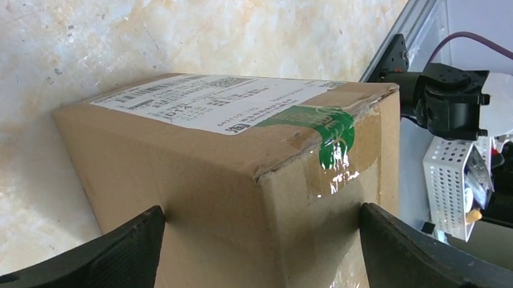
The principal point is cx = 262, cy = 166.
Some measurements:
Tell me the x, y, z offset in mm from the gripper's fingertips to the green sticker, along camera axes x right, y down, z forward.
(23, -35, -23)
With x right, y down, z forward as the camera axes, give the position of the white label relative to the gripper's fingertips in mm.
(-23, -49, 19)
